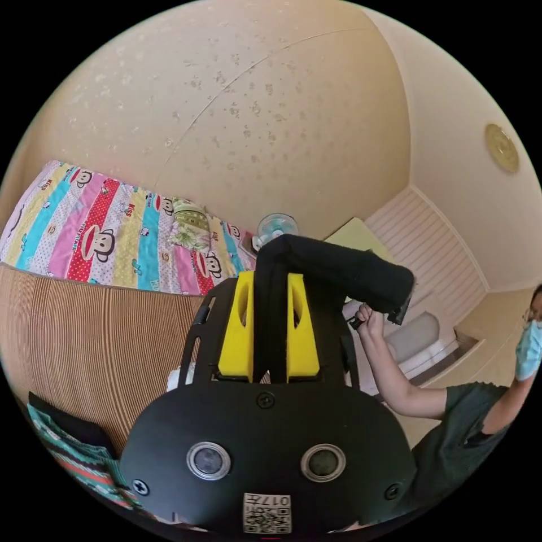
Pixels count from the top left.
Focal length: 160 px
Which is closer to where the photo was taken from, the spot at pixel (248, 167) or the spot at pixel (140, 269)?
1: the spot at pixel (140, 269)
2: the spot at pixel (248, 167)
1
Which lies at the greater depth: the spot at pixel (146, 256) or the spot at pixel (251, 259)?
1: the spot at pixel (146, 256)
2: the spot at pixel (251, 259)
2
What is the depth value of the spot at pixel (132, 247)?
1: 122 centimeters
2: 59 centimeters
2
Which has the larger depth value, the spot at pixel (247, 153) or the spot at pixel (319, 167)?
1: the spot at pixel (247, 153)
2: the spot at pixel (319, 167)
2
